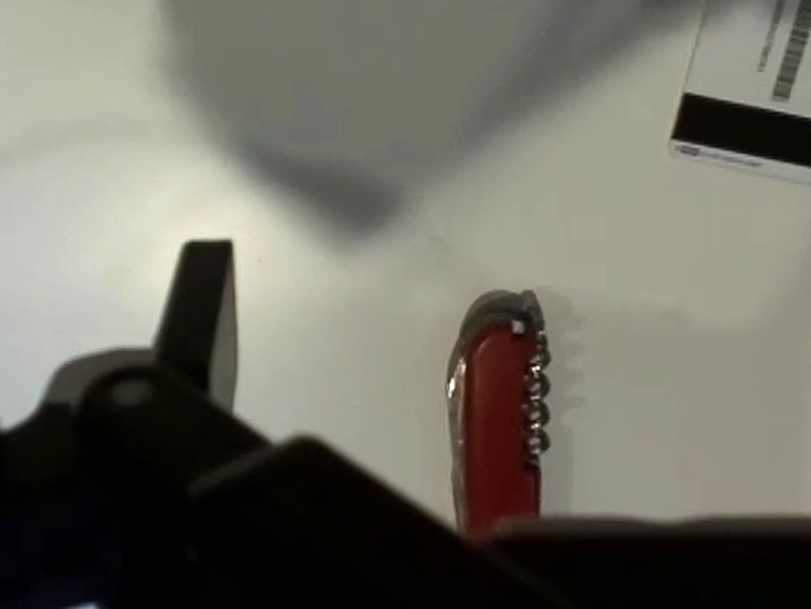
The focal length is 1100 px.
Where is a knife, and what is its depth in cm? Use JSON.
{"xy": [498, 419], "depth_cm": 28.3}
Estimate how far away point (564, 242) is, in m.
0.287
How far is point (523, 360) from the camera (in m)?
0.281
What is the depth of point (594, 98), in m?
0.279
